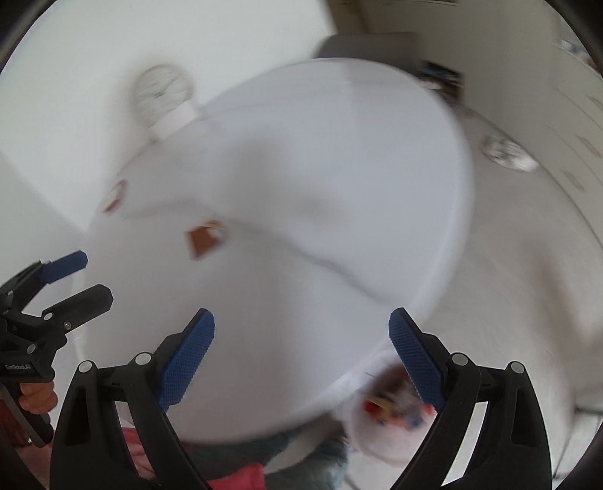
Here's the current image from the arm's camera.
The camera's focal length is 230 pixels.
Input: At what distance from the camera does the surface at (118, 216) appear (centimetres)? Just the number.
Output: 54.0
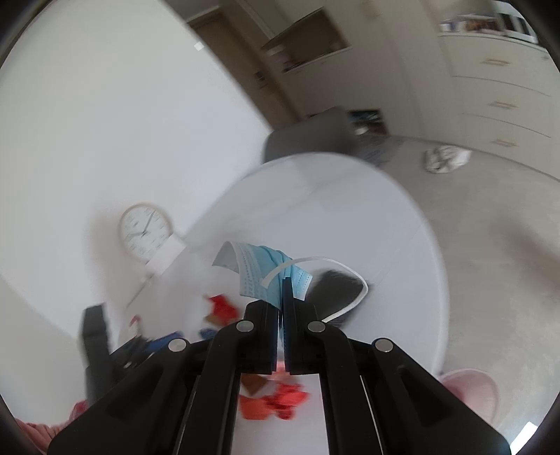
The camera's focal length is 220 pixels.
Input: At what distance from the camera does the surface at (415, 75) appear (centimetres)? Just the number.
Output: 102.2
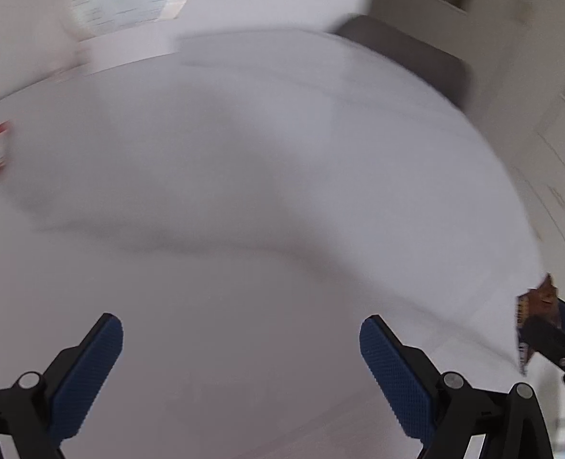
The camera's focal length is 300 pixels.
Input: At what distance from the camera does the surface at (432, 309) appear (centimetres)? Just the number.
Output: 30.3
